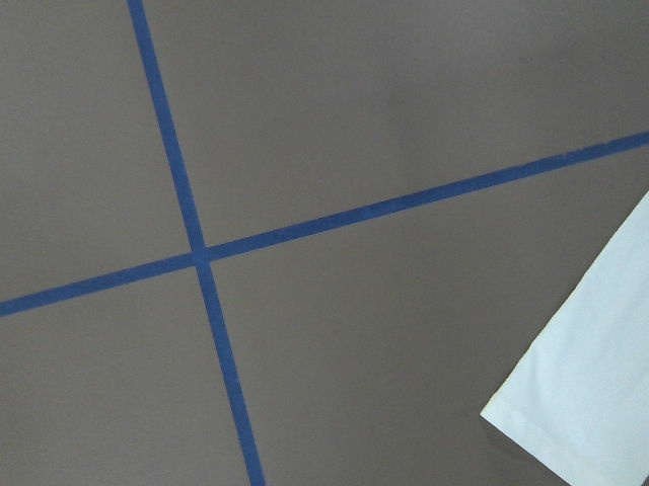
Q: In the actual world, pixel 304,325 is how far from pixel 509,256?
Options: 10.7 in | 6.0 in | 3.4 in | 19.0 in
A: 6.0 in
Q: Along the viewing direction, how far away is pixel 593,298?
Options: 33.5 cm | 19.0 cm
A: 33.5 cm
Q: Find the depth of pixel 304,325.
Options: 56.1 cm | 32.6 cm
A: 32.6 cm
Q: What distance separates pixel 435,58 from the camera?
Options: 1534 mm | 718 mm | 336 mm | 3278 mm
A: 336 mm
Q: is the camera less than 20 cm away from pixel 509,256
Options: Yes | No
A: No
